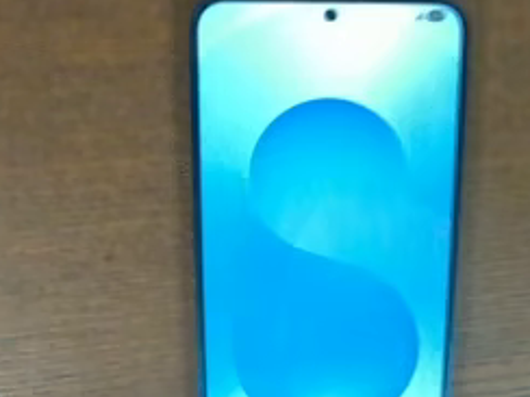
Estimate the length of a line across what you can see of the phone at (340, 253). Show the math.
Physical span ≈ 7.5 cm
Endpoints: (198, 253), (455, 253)
Span in pixels = 455 − 198 = 257 px
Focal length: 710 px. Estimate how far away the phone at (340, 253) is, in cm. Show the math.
Depth = focal length × physical span ÷ span in pixels = 710 × 7.5 ÷ 257 = 20.7 cm
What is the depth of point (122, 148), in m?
0.204
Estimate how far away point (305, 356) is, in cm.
21.1
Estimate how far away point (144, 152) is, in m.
0.205
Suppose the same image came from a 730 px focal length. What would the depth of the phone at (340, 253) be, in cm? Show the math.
Depth = focal length × physical span ÷ span in pixels = 730 × 7.5 ÷ 257 = 21.3 cm
